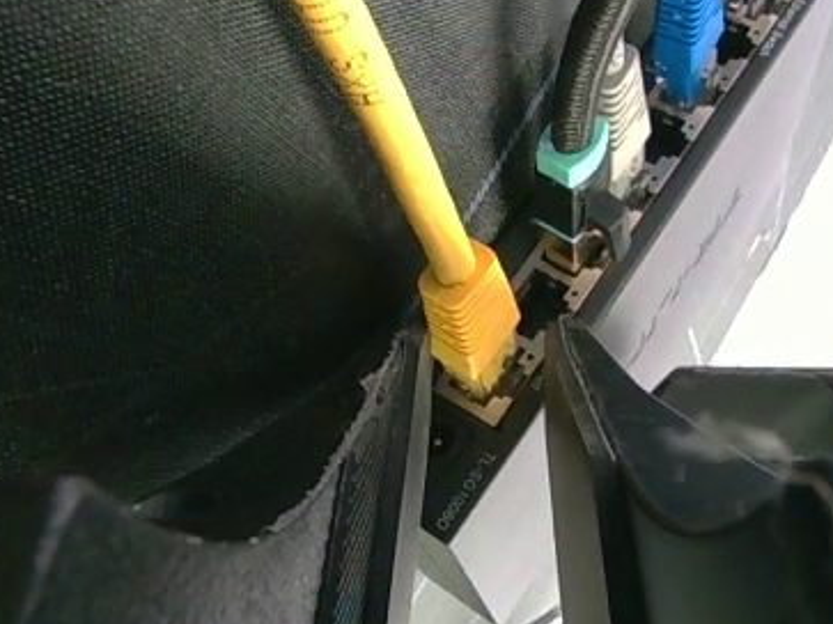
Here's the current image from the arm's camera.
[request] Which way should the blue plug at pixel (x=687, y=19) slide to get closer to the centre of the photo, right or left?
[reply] left
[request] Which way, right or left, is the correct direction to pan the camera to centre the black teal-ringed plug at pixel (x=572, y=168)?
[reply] right
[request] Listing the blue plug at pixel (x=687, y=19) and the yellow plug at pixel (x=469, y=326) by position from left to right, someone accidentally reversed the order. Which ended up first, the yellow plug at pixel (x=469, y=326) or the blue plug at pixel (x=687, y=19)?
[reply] the blue plug
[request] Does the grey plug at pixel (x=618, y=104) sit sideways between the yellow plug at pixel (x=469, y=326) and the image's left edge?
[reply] no
